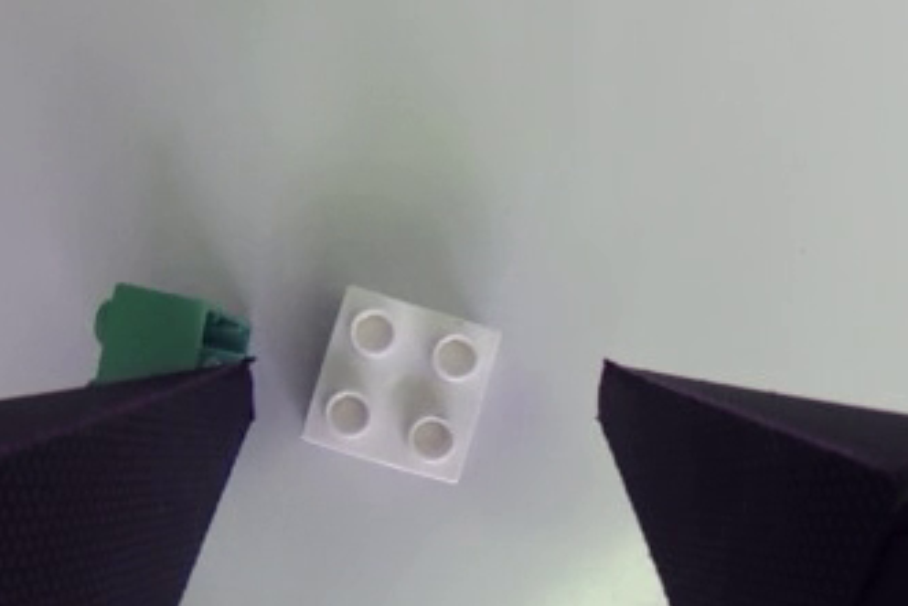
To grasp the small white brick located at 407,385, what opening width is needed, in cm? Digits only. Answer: 3.2
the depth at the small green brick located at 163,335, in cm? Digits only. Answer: 10.1
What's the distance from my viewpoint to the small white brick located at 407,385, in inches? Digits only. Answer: 4.5
